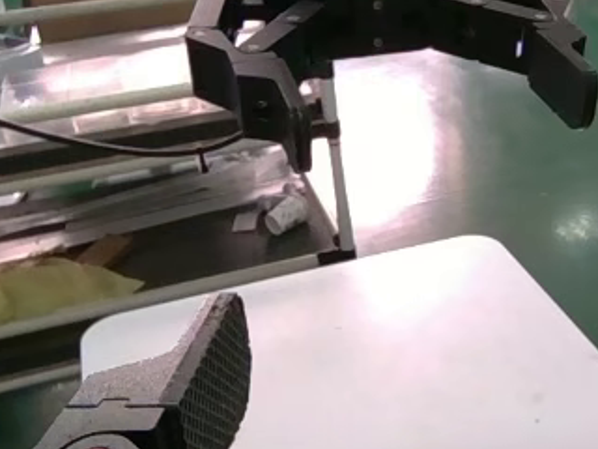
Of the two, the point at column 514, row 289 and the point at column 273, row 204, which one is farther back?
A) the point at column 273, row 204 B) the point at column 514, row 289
A
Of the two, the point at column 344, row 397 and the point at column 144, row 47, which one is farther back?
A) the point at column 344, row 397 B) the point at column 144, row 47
B
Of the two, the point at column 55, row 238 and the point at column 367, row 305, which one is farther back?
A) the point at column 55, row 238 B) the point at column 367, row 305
A
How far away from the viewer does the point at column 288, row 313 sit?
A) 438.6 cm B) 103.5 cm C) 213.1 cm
B
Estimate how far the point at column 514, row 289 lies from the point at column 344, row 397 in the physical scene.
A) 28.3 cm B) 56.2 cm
A
